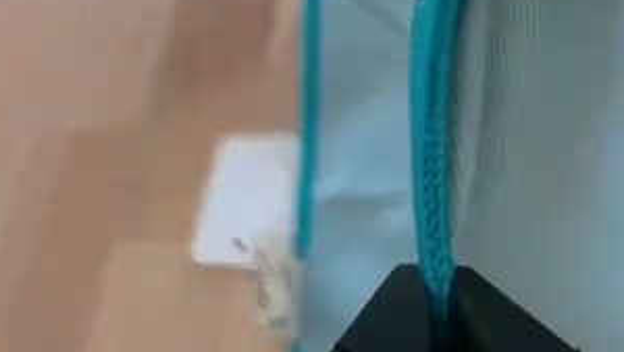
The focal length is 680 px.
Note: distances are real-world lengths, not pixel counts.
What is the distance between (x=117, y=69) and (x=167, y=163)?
0.184ft

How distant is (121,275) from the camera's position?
0.24 meters

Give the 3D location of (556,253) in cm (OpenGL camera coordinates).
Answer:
(6.7, -2.1, -17.8)

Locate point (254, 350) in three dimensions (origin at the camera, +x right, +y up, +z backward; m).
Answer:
(-0.017, -0.055, -0.213)

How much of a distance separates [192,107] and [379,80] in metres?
0.07

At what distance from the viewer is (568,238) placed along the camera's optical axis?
18.0 centimetres

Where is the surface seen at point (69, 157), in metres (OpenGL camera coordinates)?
(-0.094, 0.007, -0.274)

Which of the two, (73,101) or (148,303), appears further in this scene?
(73,101)

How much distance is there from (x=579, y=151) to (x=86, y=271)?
0.17 m

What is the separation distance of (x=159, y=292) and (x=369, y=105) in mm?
97

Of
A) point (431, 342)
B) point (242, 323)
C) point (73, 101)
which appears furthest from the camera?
point (73, 101)

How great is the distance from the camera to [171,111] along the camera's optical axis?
268 mm

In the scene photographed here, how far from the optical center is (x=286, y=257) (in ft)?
0.74

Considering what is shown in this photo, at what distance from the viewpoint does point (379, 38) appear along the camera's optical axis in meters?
0.25

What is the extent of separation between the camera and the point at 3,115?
11.65 inches

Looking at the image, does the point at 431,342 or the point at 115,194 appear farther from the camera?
the point at 115,194

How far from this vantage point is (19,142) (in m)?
0.28

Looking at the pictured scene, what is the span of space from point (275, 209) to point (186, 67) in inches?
3.09

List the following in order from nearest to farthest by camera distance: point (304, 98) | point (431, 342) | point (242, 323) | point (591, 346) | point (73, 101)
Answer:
point (431, 342) → point (591, 346) → point (242, 323) → point (304, 98) → point (73, 101)

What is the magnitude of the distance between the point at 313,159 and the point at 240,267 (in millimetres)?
45

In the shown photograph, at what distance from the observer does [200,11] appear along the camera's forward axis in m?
0.29

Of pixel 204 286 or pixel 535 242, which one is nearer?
pixel 535 242

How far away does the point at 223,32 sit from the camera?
10.98 inches
